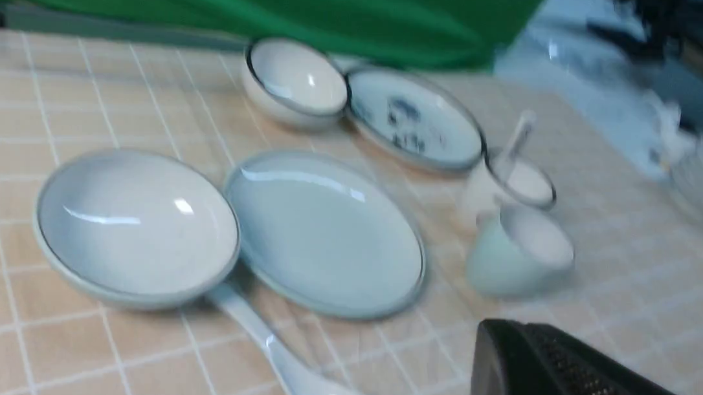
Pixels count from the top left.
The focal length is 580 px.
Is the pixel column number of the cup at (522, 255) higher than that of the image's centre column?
yes

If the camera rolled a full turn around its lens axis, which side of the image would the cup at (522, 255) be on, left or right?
right

